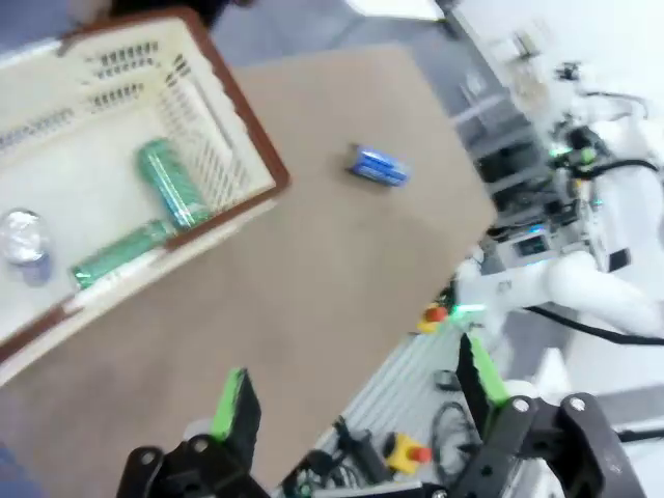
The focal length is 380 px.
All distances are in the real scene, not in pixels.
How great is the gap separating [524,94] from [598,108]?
0.47 m

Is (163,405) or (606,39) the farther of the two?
(606,39)

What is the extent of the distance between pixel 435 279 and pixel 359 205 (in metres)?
0.25

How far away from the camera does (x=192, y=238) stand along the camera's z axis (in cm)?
29.4

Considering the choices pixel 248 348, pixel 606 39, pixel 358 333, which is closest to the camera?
pixel 248 348

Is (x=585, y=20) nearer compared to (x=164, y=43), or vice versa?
(x=164, y=43)

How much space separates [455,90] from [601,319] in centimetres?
275.6

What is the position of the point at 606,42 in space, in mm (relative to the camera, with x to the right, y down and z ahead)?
(2338, -1815, 2220)

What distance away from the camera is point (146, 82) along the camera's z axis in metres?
0.43

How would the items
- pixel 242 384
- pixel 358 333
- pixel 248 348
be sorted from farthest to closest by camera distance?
pixel 358 333 → pixel 248 348 → pixel 242 384

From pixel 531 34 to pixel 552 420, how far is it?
9.299ft

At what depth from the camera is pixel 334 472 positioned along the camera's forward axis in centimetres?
65.4

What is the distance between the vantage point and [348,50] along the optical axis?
807 millimetres

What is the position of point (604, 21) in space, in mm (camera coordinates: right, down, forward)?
(2300, -1975, 2124)

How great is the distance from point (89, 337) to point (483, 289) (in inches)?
36.20

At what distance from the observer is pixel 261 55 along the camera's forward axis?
1.78 metres

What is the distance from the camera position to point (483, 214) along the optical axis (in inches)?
39.71

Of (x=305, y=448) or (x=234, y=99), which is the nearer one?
(x=234, y=99)

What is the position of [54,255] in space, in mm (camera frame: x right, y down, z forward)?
(-338, 1, 371)

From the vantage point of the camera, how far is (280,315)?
556 millimetres

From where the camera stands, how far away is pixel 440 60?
9.657ft

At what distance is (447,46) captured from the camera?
3129 millimetres

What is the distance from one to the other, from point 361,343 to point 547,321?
288.4 cm
